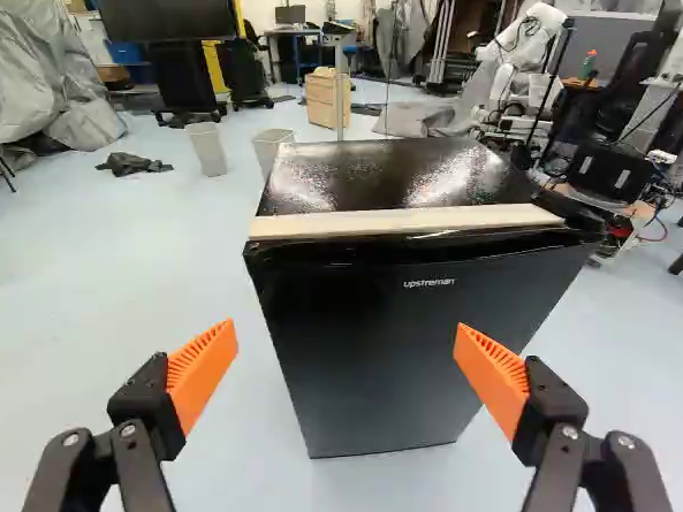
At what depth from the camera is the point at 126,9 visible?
3.079m

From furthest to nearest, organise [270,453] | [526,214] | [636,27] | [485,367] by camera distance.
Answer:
1. [636,27]
2. [270,453]
3. [526,214]
4. [485,367]

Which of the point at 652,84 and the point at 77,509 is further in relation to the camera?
the point at 652,84

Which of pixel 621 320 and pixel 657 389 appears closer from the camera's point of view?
pixel 657 389

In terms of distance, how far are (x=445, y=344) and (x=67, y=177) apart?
356.7 cm

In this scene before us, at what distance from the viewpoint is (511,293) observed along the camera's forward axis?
1.336 ft

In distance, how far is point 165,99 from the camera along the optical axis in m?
3.860

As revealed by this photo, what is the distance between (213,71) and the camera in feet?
14.423

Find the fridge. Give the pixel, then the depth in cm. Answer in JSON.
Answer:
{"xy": [389, 359], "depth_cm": 49.3}

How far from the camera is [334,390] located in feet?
1.811

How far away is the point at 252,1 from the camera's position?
569.7 centimetres

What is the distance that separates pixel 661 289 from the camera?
134.9 cm

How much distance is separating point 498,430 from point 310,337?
832mm

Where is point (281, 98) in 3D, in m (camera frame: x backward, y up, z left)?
(-5.456, 3.039, 1.148)

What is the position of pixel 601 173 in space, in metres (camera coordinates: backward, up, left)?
(-1.272, 0.395, -1.240)

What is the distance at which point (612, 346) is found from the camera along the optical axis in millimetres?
1094

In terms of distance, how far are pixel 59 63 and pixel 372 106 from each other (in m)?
3.964

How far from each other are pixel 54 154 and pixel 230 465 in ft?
13.461
